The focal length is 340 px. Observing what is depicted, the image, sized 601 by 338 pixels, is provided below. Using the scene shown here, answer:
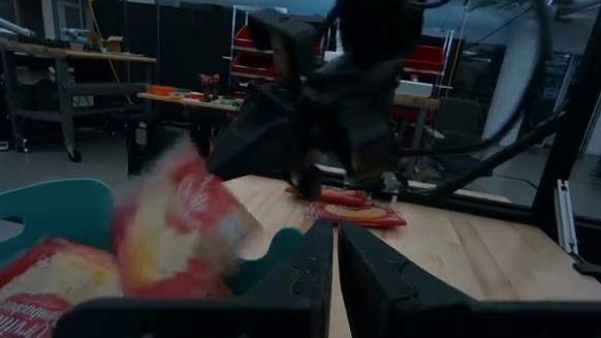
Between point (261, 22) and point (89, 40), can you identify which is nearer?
point (261, 22)

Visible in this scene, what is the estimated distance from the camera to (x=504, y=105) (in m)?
4.424

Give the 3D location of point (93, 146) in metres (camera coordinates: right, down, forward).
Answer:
(-2.207, -0.241, 3.598)

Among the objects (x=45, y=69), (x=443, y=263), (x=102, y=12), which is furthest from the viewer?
(x=102, y=12)

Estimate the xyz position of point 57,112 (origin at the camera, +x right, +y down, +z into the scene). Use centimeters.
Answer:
(-229.7, -53.5, 319.6)

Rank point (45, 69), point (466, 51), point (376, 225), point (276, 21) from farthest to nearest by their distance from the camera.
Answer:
1. point (466, 51)
2. point (45, 69)
3. point (376, 225)
4. point (276, 21)

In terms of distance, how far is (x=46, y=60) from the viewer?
3219mm

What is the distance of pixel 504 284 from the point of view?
0.463 meters

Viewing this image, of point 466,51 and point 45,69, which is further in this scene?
point 466,51

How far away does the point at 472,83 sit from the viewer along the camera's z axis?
4435mm

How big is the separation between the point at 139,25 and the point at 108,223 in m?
4.107

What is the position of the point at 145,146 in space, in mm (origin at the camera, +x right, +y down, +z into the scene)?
(-1320, -192, 2869)

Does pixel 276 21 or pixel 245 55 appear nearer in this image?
pixel 276 21

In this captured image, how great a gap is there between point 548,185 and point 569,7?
5.116 metres

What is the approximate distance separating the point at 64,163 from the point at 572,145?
3543mm

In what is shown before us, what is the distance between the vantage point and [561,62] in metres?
4.257

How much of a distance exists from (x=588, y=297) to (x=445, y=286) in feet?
1.896

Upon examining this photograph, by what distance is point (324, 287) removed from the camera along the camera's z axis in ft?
0.202

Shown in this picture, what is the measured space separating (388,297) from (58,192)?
37.1 centimetres

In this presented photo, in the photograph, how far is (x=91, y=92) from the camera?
3.205 m

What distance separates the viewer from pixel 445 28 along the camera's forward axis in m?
4.422

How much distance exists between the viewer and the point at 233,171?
26.3 cm
